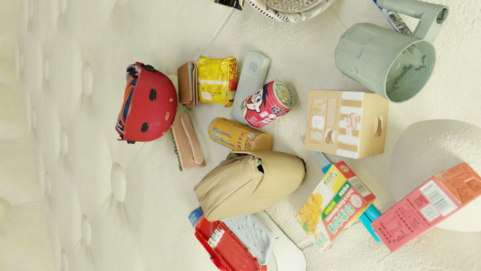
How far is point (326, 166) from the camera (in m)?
0.562
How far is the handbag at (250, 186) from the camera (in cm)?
60.3
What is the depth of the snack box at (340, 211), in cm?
56.7
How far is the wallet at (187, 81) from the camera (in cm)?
85.0
